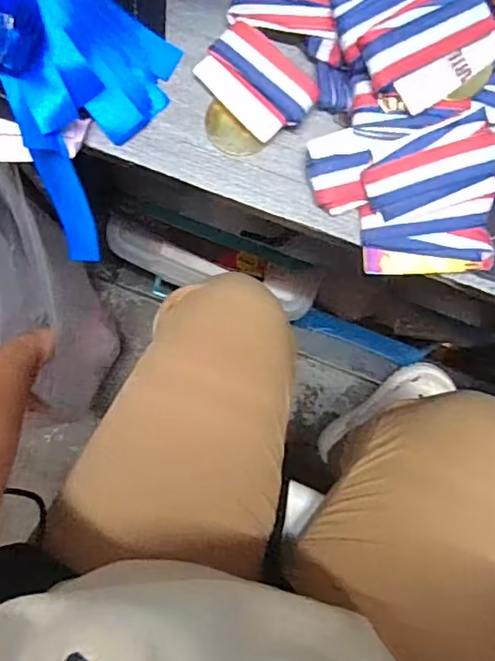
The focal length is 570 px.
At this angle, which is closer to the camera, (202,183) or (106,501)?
(202,183)

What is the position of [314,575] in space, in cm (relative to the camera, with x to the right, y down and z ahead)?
(5.6, 21.2, 52.9)

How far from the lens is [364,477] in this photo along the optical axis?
1.802 feet

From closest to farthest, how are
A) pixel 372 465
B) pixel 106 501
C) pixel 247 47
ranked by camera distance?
pixel 247 47 → pixel 106 501 → pixel 372 465

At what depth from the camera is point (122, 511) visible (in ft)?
1.65

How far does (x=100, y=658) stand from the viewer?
232 millimetres

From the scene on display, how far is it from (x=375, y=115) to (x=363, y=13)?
0.194ft

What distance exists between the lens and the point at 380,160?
34.6 cm

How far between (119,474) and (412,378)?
0.54 metres

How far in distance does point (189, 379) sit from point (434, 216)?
27.7 centimetres

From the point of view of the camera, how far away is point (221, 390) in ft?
1.78

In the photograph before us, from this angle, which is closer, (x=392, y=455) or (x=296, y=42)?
(x=296, y=42)

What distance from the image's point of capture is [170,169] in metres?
0.36

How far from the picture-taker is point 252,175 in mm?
365

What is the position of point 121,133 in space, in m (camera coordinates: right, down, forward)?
(-0.082, -0.128, 0.351)

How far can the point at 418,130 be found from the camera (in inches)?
13.22

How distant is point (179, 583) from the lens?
1.048 ft

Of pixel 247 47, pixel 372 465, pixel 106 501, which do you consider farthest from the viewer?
pixel 372 465

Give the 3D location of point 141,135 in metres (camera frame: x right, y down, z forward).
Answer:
(-0.071, -0.129, 0.360)

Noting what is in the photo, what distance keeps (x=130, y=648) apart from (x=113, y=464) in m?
0.28

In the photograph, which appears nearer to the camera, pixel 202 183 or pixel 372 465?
pixel 202 183

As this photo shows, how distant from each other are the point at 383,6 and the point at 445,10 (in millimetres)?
35

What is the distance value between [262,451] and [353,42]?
360mm
